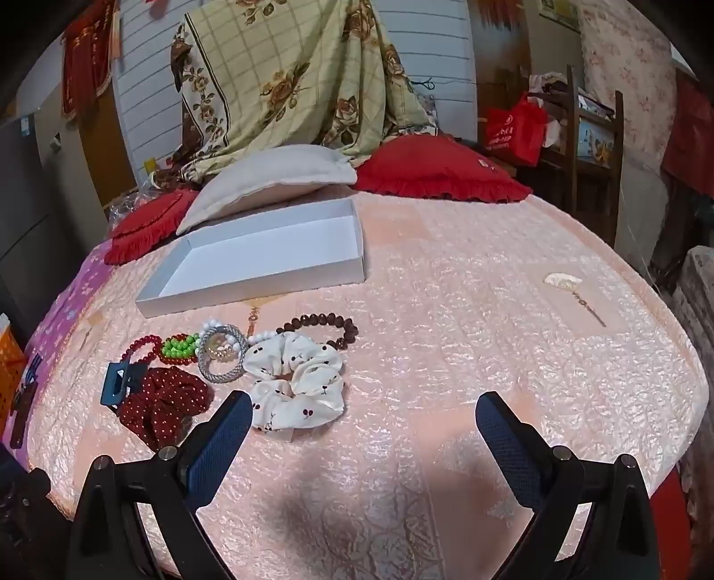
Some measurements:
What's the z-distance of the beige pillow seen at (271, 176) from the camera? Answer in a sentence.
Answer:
The beige pillow seen at (271, 176) sits 0.49 m from the camera.
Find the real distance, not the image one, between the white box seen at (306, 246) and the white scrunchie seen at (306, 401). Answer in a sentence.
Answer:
Measured point to point, the white box seen at (306, 246) and the white scrunchie seen at (306, 401) are 0.27 m apart.
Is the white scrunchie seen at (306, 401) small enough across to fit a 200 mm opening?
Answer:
Yes.
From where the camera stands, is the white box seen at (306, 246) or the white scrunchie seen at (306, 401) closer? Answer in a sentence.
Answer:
The white box seen at (306, 246) and the white scrunchie seen at (306, 401) differ in depth, and the closer of them is the white scrunchie.
